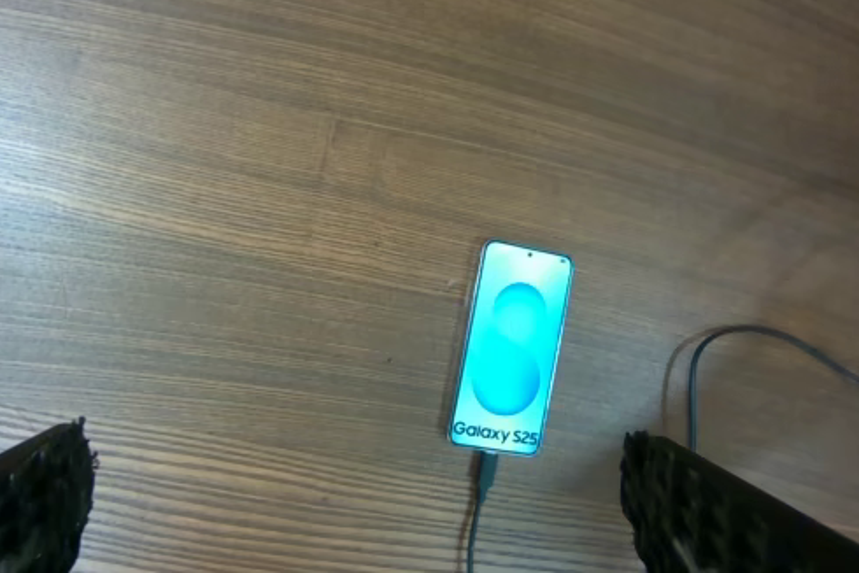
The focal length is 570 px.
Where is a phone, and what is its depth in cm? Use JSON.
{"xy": [521, 286], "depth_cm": 40.2}
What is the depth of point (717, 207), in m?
0.45
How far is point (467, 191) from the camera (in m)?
0.40
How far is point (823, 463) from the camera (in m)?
0.47
